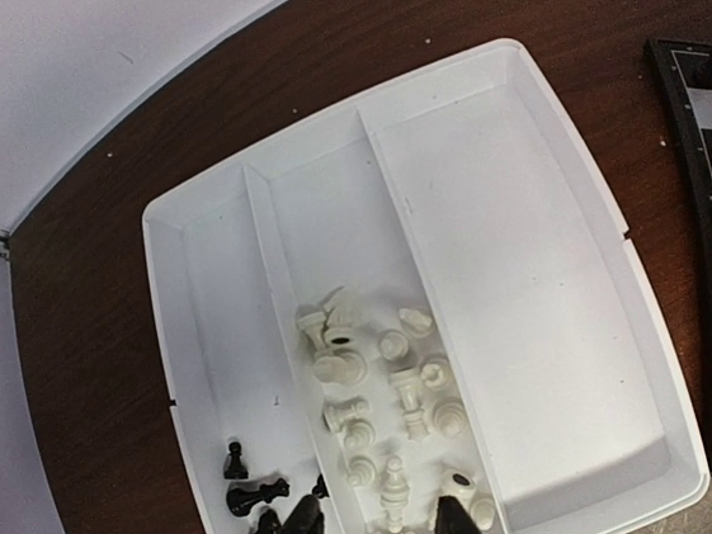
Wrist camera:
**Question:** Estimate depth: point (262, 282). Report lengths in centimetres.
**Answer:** 27.3 centimetres.

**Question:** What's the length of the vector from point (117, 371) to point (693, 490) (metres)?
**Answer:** 0.390 metres.

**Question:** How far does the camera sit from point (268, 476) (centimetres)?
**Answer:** 24.1 centimetres.

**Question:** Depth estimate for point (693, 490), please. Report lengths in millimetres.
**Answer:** 137 millimetres.

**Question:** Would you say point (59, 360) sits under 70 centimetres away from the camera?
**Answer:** Yes.

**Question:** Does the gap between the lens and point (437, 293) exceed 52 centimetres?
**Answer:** No.

